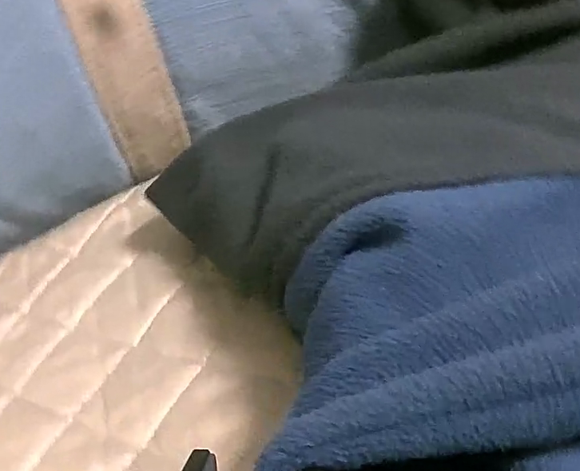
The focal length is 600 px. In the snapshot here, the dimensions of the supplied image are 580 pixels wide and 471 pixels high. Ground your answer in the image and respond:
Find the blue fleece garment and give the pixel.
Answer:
(578, 358)

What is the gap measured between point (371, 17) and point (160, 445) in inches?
9.90

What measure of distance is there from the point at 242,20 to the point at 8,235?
6.86 inches

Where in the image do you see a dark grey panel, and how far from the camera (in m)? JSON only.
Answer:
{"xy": [538, 119], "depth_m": 0.195}

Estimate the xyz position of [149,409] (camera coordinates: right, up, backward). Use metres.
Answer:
(-0.050, -0.061, -0.199)

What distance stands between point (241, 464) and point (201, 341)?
0.061m

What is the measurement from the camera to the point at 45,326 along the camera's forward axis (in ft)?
0.857

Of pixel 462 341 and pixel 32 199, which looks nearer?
pixel 462 341

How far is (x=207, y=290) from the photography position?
245 millimetres

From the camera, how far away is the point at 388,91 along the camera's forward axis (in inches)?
9.35

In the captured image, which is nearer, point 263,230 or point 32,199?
point 263,230

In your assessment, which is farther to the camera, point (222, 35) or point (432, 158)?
point (222, 35)

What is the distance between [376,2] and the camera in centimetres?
31.5

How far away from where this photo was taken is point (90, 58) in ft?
0.929

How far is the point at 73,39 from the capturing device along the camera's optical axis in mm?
277

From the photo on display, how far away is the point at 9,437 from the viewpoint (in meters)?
0.209

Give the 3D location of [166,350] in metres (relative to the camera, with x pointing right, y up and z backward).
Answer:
(-0.048, -0.044, -0.222)

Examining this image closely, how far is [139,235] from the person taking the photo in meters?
0.296

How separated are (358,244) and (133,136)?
18.6 cm
